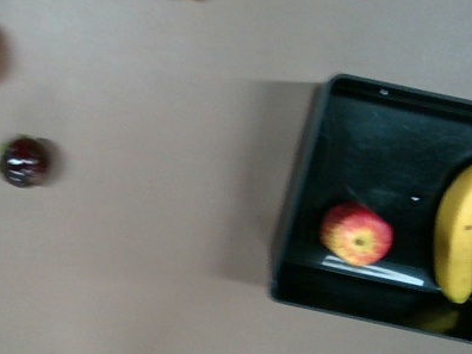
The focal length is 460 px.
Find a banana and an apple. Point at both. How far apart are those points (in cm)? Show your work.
Banana: at (469, 224), depth ≈ 51.6 cm
Apple: at (358, 235), depth ≈ 50.6 cm
Difference in the image plane ≈ 13.0 cm
Depth difference = 51.6 − 50.6 = 1.0 cm
Total distance = √(difference in the image plane² + depth difference²) = √(13.0² + 1.0²) = 13.0 cm
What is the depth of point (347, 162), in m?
0.547
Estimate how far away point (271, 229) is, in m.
0.583
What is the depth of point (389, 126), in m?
0.531
